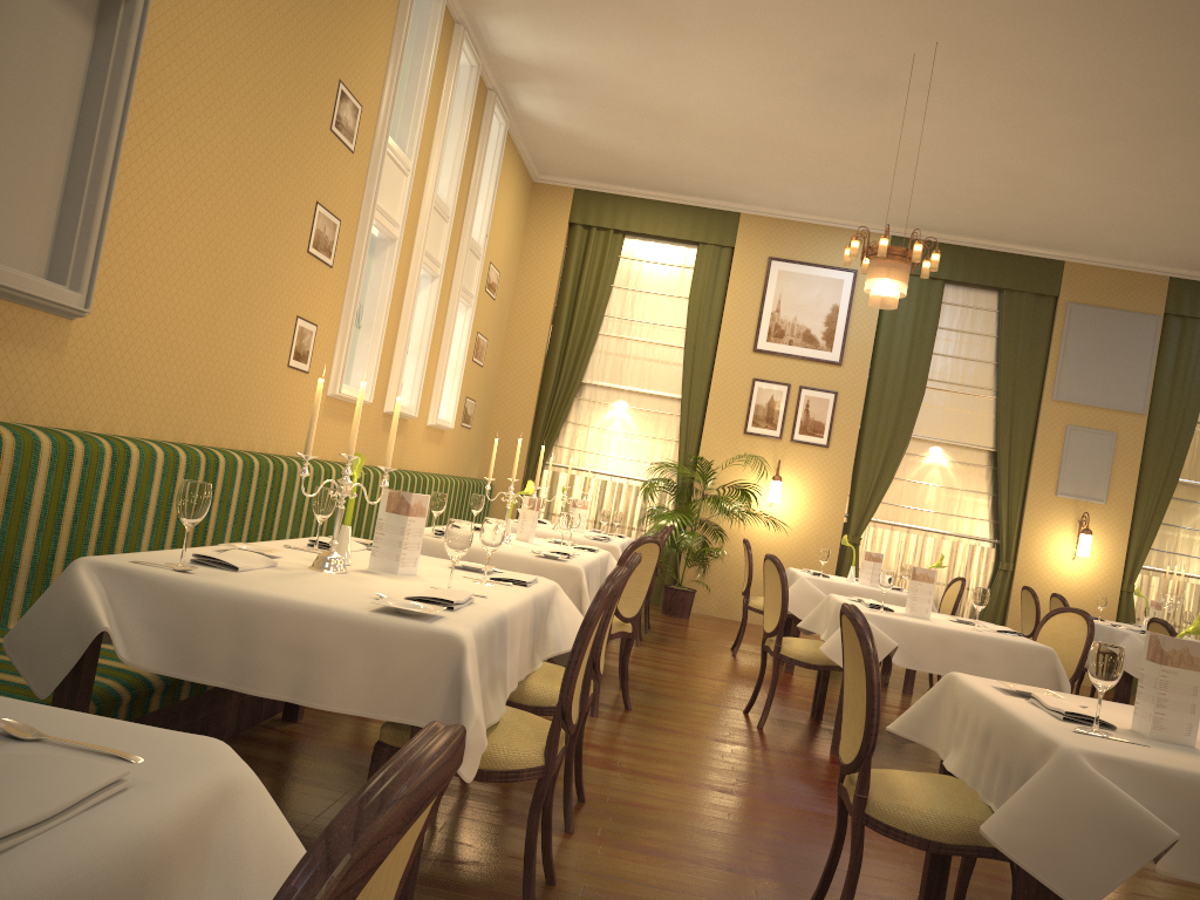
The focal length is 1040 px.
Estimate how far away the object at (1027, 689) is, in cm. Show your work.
Opposite edges: (999, 685), (1065, 697)
Physical size ≈ 20.5 cm
Size in the image = sqrt((1065 - 999)^2 + (697 - 685)^2) = 67 px
Distance from the camera = focal length * physical size / size in the image = 1040 * 20.5 / 67 = 318.2 cm
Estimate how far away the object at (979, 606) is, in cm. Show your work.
Opposite edges: (977, 586), (977, 627)
Physical size ≈ 22.2 cm
Size in the image = 627 - 586 = 41 px
Distance from the camera = focal length * physical size / size in the image = 1040 * 22.2 / 41 = 563.1 cm
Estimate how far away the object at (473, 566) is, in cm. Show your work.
Opposite edges: (456, 564), (498, 571)
Physical size ≈ 16.6 cm
Size in the image = sqrt((498 - 456)^2 + (571 - 564)^2) = 43 px
Distance from the camera = focal length * physical size / size in the image = 1040 * 16.6 / 43 = 401.5 cm
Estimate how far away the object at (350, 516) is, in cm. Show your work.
Opposite edges: (359, 453), (345, 564)
Physical size ≈ 37.7 cm
Size in the image = sqrt((359 - 345)^2 + (564 - 453)^2) = 112 px
Distance from the camera = focal length * physical size / size in the image = 1040 * 37.7 / 112 = 350.1 cm
